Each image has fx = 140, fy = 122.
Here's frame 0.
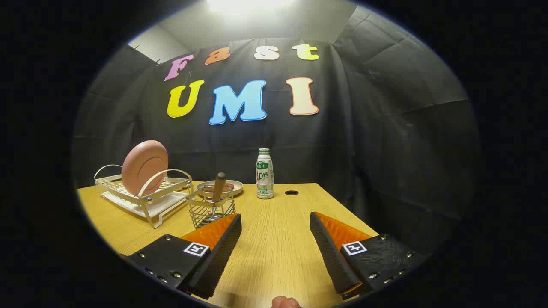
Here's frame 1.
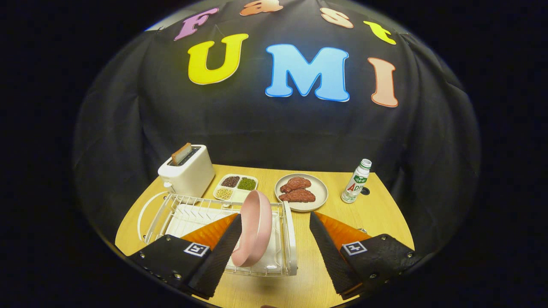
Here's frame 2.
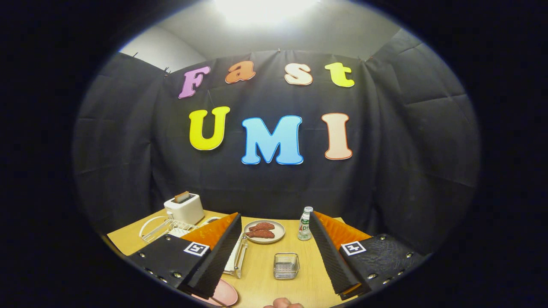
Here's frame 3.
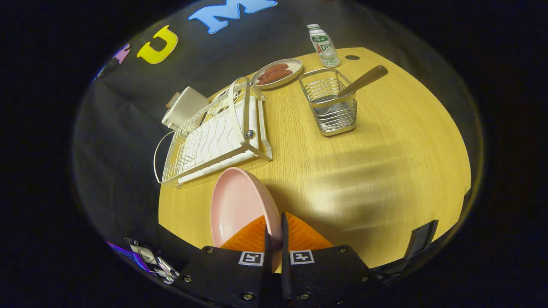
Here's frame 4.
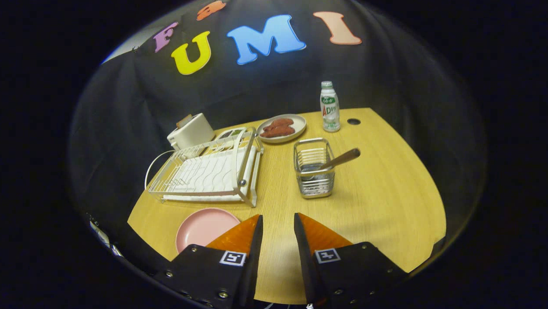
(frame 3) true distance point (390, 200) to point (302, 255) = 17 cm.
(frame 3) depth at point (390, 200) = 14 cm.
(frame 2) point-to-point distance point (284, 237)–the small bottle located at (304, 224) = 16 cm.
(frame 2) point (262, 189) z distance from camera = 77 cm.
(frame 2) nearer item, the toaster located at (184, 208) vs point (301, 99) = The toaster located at (184, 208).
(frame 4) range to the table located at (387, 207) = 19 cm.
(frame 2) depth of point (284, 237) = 56 cm.
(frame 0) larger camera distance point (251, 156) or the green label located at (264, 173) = Point (251, 156).
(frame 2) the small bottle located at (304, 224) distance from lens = 50 cm.
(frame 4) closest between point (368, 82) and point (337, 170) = Point (337, 170).
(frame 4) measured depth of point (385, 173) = 26 cm.
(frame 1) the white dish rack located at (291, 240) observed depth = 22 cm.
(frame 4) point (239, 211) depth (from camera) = 29 cm.
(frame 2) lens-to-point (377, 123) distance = 69 cm.
